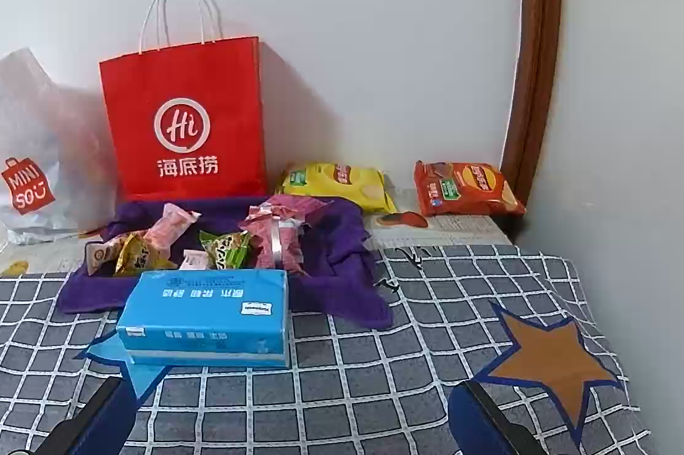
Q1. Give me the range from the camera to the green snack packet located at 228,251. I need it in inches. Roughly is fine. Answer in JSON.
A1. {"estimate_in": 17}

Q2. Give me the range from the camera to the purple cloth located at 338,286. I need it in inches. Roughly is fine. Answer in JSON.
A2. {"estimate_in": 16}

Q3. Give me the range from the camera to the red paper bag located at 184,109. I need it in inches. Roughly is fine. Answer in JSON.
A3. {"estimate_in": 19}

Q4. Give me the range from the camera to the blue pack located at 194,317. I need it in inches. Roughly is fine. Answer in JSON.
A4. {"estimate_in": 13}

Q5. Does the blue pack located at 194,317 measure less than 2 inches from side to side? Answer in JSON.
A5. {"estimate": false}

